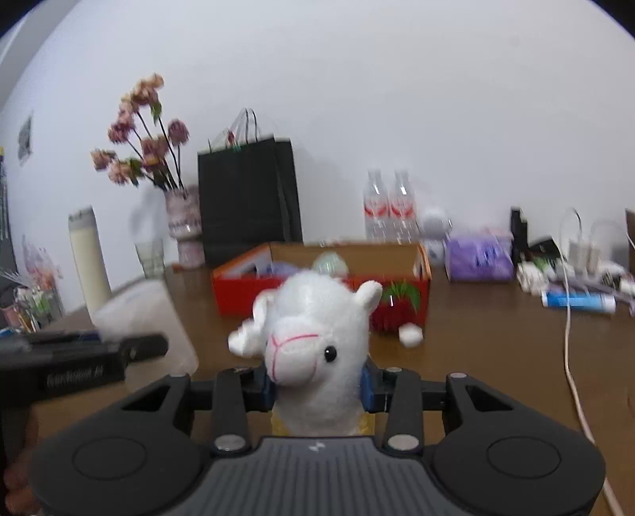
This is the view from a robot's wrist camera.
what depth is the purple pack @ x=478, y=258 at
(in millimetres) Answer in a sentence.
The estimated depth of the purple pack @ x=478, y=258 from the camera is 510 mm.
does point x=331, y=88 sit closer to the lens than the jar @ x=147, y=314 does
nope
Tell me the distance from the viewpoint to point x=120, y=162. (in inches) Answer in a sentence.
Looking through the camera, point x=120, y=162 is about 25.1 in away.
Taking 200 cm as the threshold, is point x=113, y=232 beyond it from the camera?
nope
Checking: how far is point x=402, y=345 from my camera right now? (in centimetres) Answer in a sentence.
The z-distance from the camera to point x=402, y=345 is 34.5 cm.
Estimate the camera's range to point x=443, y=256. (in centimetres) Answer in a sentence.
The distance from the camera to point x=443, y=256 is 66.1 cm.
